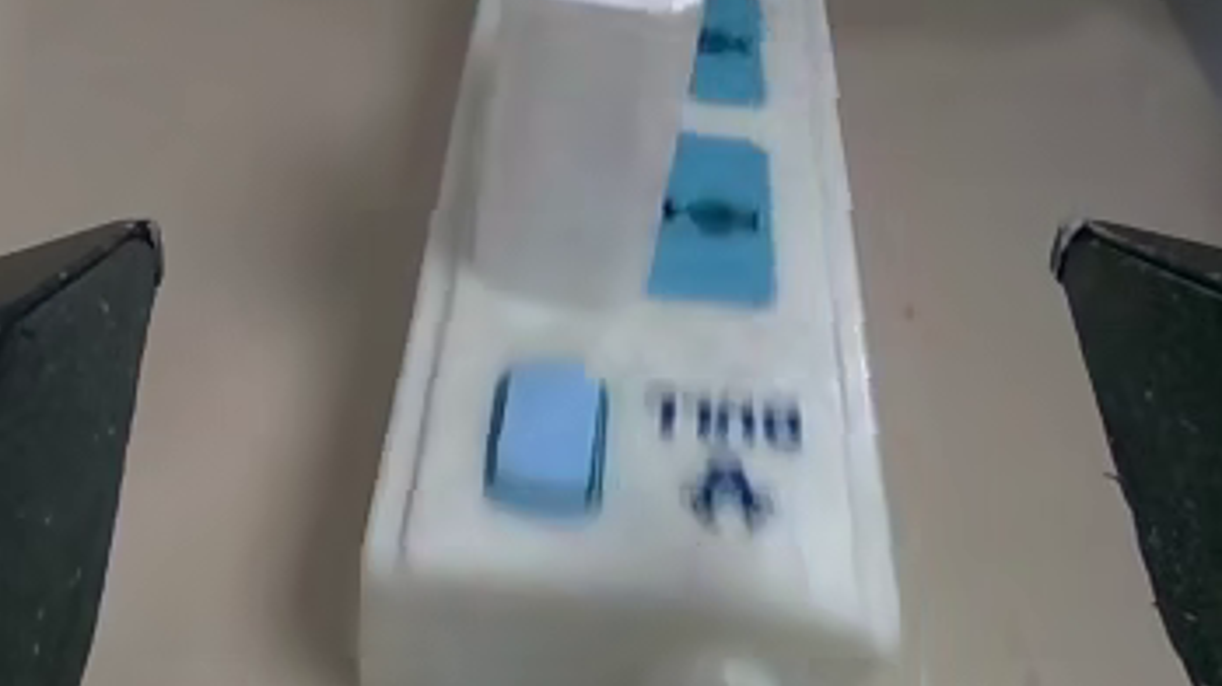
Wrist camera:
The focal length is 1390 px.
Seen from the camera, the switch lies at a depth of 6 inches.
